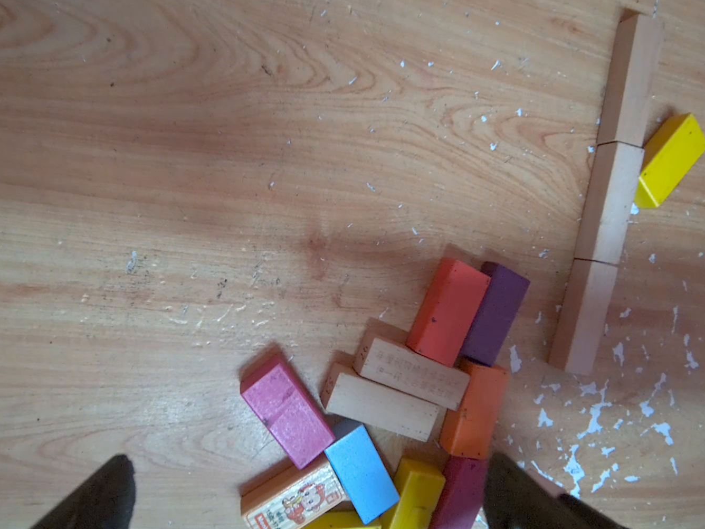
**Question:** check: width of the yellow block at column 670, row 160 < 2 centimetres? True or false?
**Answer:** False.

